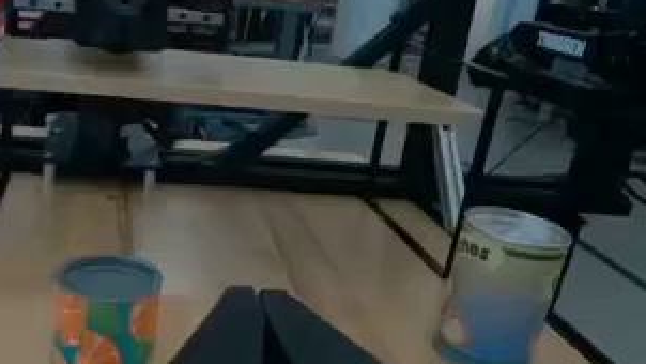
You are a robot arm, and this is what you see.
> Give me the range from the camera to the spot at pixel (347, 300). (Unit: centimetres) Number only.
55.8
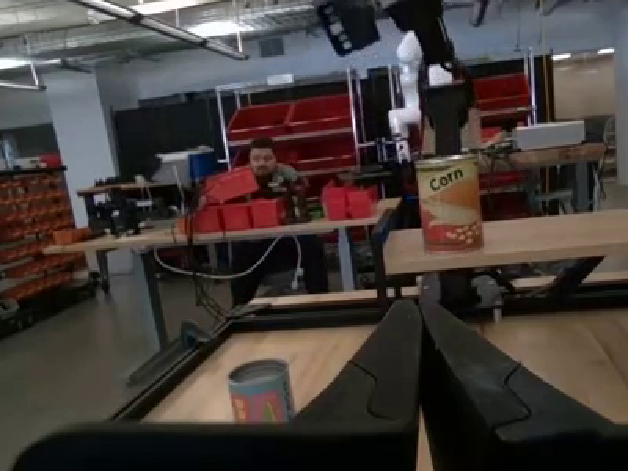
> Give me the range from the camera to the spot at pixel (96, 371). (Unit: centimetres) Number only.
311.5
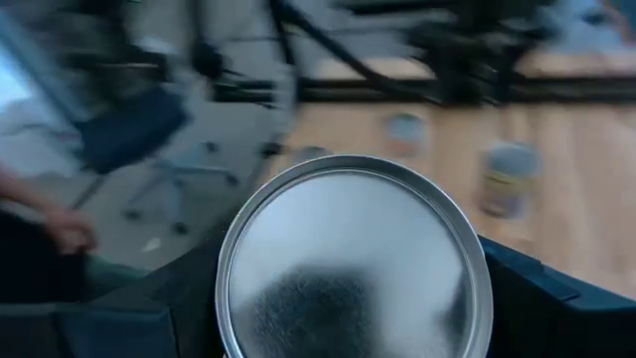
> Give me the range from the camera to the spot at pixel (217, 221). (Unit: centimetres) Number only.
174.6
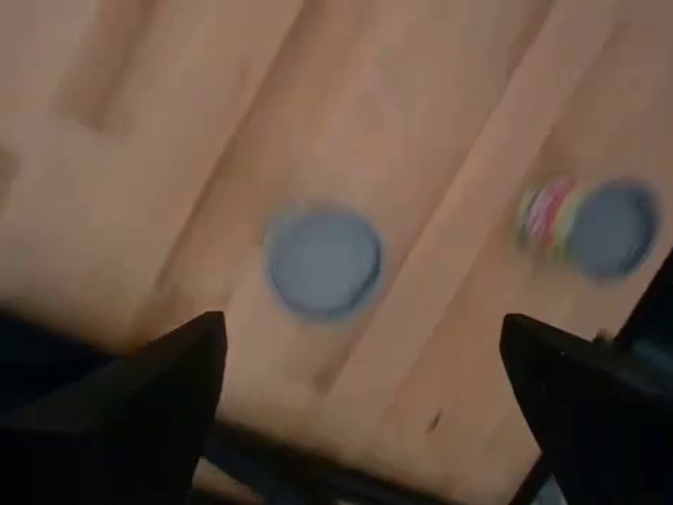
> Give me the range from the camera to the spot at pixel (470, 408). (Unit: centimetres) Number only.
35.7
